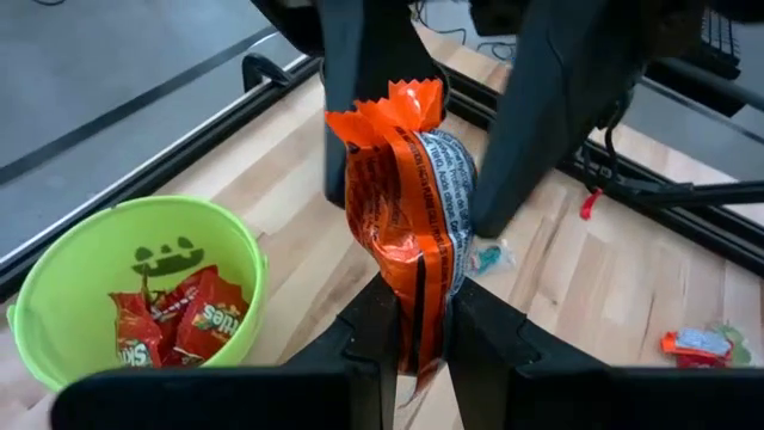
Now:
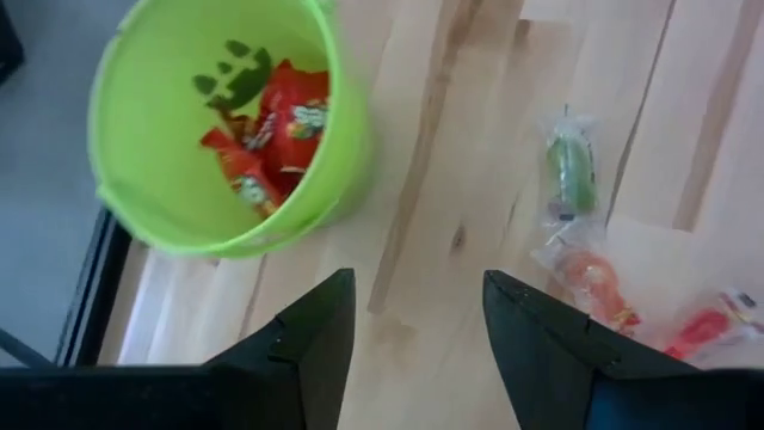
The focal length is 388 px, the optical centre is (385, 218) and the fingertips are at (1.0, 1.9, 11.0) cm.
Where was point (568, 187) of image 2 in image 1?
out of view
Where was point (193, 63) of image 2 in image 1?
[146, 239]
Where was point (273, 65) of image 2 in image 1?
[203, 263]
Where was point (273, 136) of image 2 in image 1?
[179, 318]
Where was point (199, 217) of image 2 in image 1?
[73, 360]
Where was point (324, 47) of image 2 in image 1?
[252, 277]
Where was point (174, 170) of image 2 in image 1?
[75, 309]
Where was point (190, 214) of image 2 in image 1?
[67, 354]
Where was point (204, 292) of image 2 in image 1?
out of view
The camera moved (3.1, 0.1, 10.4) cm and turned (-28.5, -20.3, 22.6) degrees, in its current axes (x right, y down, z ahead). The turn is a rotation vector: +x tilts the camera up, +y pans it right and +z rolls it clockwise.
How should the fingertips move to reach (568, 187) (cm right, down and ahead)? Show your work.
Match in image 1: out of view, so can't triangulate
Depth by eye ≈ 24.1 cm
Right of the camera = (x - centre x) × depth / focal length = (568 - 385) × 24.1 / 388 = 11.4 cm
Down from the camera = (y - centre y) × depth / focal length = (187 - 218) × 24.1 / 388 = -1.9 cm
Offset = (right, down, depth) - fingertips = (11.4, -1.9, 24.1) - (1.0, 1.9, 11.0) = (10.4, -3.8, 13.1) cm
Would the fingertips close on that exact spot? no
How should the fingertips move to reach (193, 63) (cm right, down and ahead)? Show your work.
Match in image 1: (146, 239)
Lens distortion: small
Without the rotation = (146, 239) rotated by (28.5, 20.3, -22.6) degrees = (287, 109)
Parallax in x = 287 - 193 = 94 px
Pixels from centre = 287 - 385 = -98 px
Depth = (focal length × move right - pixels from centre × move ahead) / parallax = (388 × 3.1 - (-98) × 10.4) / 94 = (1202.8 - (-1019.2)) / 94 = 2222 / 94 = 23.6 cm
Right of the camera = (x - centre x) × depth / focal length = (193 - 385) × 23.6 / 388 = -11.7 cm
Down from the camera = (y - centre y) × depth / focal length = (63 - 218) × 23.6 / 388 = -9.4 cm
Offset = (right, down, depth) - fingertips = (-11.7, -9.4, 23.6) - (1.0, 1.9, 11.0) = (-12.7, -11.3, 12.6) cm
Would the fingertips close on that exact spot? no
